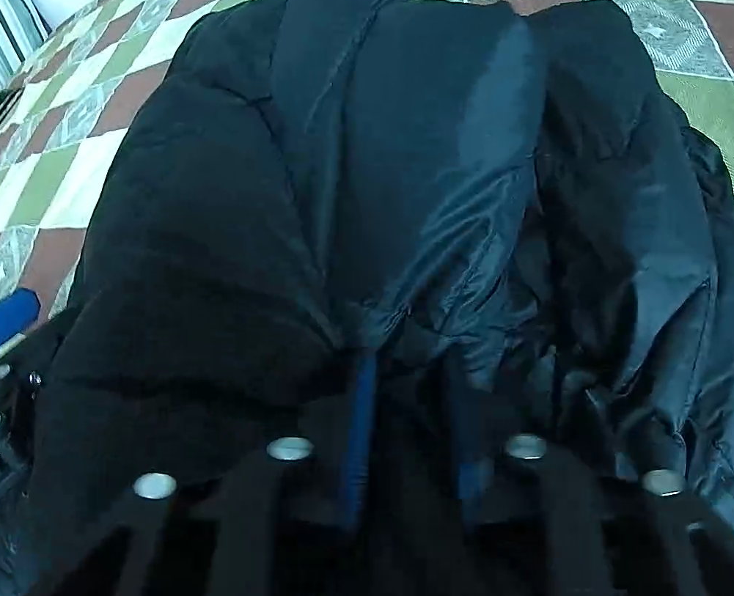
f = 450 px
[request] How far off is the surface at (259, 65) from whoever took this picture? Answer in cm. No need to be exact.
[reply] approximately 15 centimetres
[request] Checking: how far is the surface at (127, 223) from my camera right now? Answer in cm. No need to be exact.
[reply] approximately 14 centimetres
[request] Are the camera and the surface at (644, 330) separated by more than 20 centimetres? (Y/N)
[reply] N
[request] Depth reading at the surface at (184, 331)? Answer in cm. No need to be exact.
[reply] approximately 12 centimetres
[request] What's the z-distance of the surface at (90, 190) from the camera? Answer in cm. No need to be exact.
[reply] approximately 35 centimetres
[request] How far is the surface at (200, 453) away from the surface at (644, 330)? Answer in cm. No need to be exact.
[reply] approximately 12 centimetres
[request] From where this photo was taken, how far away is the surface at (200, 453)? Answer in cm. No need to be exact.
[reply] approximately 10 centimetres
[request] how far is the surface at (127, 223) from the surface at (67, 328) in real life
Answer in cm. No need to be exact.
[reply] approximately 5 centimetres
